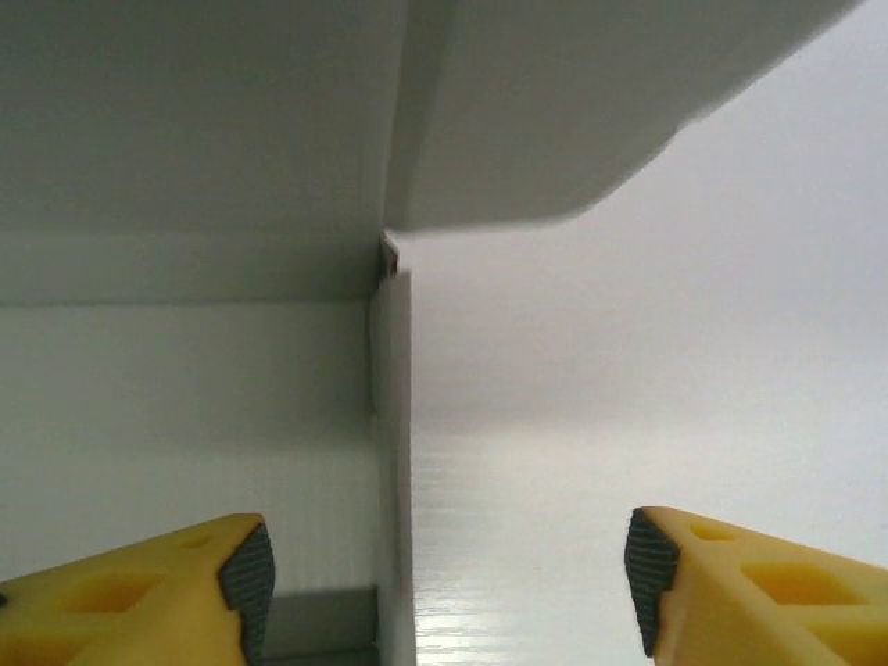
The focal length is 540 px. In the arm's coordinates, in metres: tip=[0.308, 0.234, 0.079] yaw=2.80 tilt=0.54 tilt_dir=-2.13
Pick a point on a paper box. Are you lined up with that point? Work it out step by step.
Paper box: pixel (394, 472)
Spot straight below the gripper: (423, 470)
Offset right in the picture ≈ -0.008 m
Offset up in the picture ≈ -0.001 m
Picture right, in the arm's axes = (cos(yaw), sin(yaw)) = (cos(2.80), sin(2.80)) = (-0.942, 0.335)
Picture up, in the arm's axes = (-sin(yaw), cos(yaw)) = (-0.335, -0.942)
Move = offset right × picture right + offset up × picture up = -0.008 × (-0.942, 0.335) + (-0.001) × (-0.335, -0.942) = (0.008, -0.002) m
Goal = tip + move = (0.308, 0.234) + (0.008, -0.002) = (0.316, 0.232) m
Distance to move = √(0.008² + (-0.002)²) = 0.008 m
Lined up (within 0.02 m)? 0.008 < 0.02, so yes
